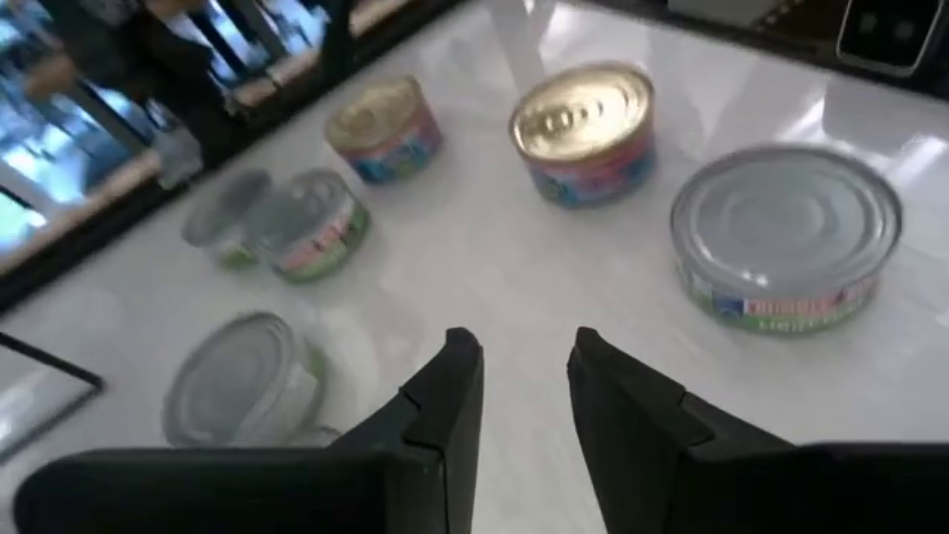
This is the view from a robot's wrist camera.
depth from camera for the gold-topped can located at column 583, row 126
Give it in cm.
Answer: 27.2 cm
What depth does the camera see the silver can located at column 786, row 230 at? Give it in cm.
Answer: 19.7 cm
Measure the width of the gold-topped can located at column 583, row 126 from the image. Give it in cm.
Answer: 7.8 cm
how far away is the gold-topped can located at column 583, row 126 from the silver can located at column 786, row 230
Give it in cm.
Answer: 12.1 cm
